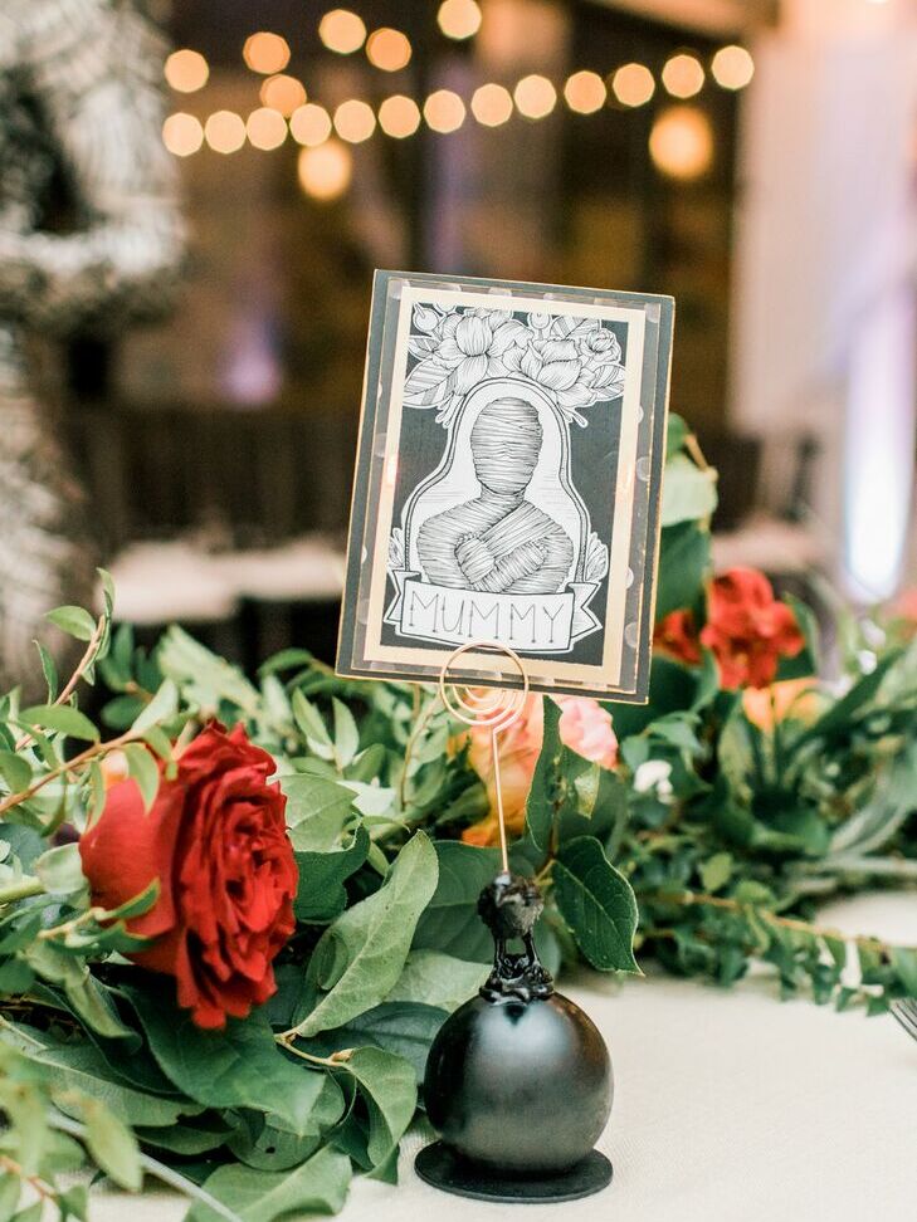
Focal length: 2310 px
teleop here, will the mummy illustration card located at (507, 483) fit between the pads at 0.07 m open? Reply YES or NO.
NO

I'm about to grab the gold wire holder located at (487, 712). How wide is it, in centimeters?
Probably around 3.0 cm.

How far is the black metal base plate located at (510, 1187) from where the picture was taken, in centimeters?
The depth is 87.7 cm.

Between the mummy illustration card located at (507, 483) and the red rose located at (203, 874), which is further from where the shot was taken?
The mummy illustration card sits farther back.

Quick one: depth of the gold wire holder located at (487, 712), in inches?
Roughly 37.6 in.

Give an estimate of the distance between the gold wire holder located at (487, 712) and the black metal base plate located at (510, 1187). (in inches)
Close to 7.7 in.

